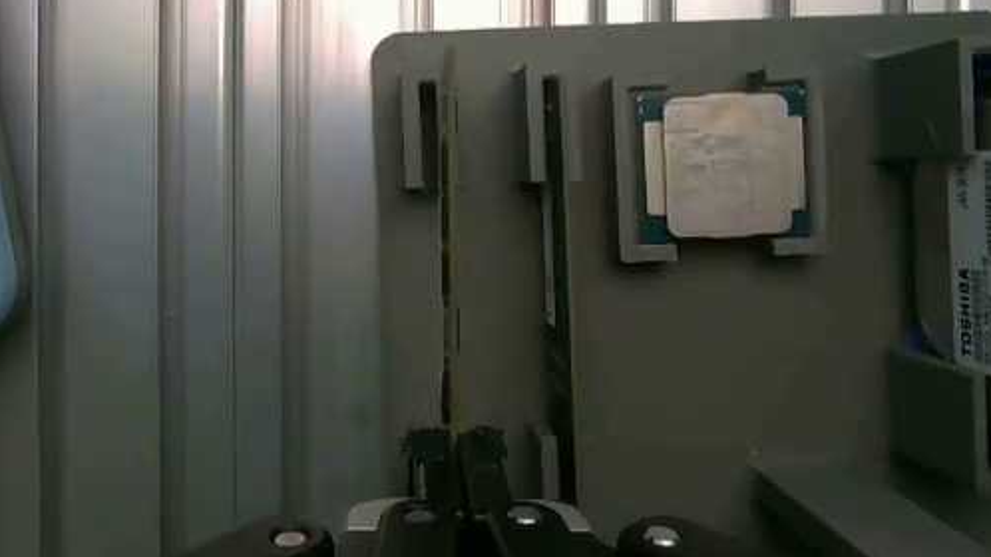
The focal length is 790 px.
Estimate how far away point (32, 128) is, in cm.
25.3
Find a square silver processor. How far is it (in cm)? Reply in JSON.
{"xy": [723, 152], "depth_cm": 23.4}
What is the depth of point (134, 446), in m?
0.25
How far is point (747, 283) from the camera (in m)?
0.25
